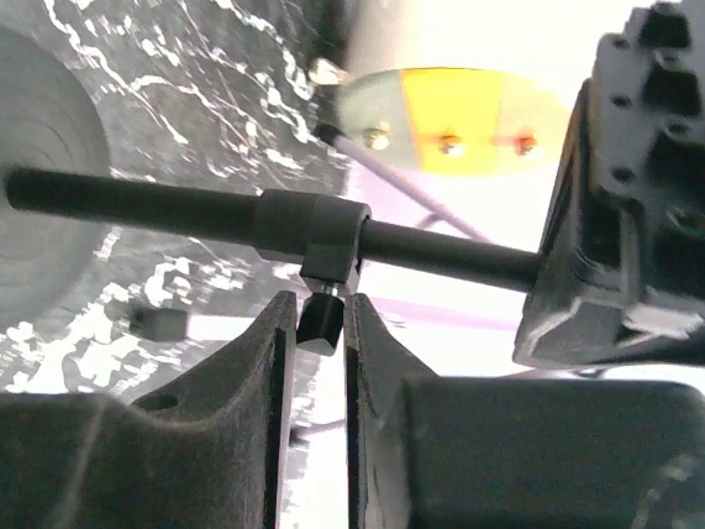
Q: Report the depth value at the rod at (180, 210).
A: 17.1 cm
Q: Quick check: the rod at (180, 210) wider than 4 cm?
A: No
